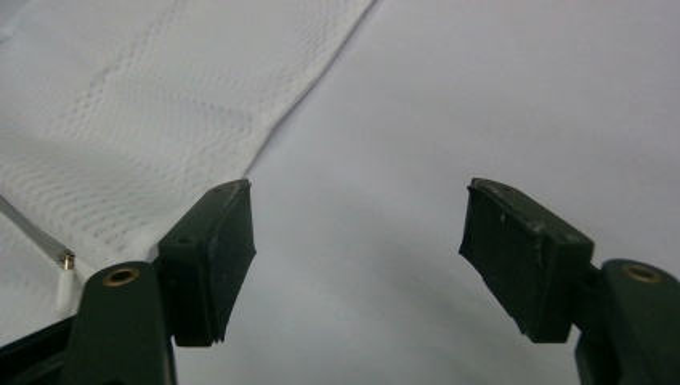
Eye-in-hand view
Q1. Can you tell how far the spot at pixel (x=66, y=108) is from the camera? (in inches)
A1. 8.8 in

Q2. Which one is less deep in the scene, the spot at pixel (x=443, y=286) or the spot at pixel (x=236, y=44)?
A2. the spot at pixel (x=443, y=286)

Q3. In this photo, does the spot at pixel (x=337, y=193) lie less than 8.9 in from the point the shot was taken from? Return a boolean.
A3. true

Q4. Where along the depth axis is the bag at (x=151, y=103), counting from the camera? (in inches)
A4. 8.4 in

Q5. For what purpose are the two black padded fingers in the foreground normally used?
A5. Grasping objects

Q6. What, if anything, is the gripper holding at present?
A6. The gripper is not holding anything; its jaws are open and empty.

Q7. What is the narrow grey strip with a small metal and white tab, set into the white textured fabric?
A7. A zipper

